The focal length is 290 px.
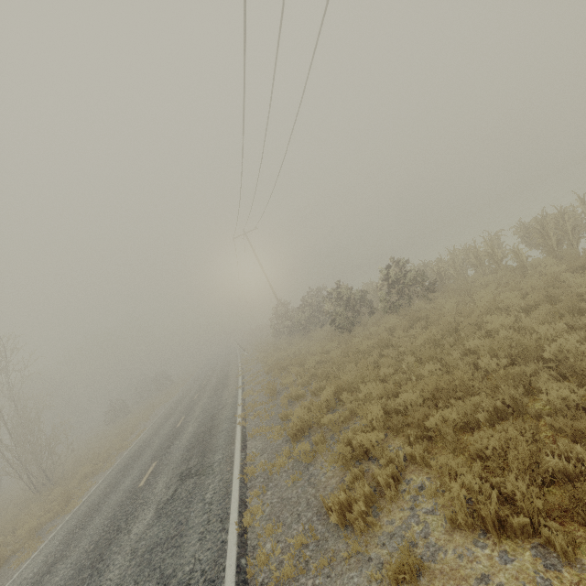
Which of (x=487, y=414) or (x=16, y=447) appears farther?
(x=16, y=447)

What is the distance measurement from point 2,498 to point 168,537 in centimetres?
2816

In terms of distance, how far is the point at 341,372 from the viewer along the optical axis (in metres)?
10.6

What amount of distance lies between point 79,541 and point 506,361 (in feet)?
39.8

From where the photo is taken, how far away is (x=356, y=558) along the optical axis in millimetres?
3914

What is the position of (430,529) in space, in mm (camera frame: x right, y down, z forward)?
(1778, 3055, 3781)

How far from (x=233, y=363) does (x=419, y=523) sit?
28777 millimetres

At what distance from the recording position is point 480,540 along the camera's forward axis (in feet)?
11.1

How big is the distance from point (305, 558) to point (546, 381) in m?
4.89

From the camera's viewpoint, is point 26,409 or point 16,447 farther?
point 26,409

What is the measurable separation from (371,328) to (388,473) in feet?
33.2

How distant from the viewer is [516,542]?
10.5 ft

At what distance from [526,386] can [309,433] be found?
508cm

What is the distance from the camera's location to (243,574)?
450cm

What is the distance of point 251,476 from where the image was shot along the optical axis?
23.9 ft

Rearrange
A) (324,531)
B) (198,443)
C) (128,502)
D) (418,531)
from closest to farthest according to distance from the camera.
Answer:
(418,531) → (324,531) → (128,502) → (198,443)

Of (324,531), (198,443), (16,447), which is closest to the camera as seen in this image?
(324,531)

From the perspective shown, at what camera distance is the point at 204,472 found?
8.44 metres

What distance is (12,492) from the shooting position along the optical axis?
2412cm

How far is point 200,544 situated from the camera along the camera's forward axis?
5523 mm

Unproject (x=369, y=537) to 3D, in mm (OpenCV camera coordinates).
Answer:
(1075, 3432, 4121)

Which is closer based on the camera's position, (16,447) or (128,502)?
(128,502)
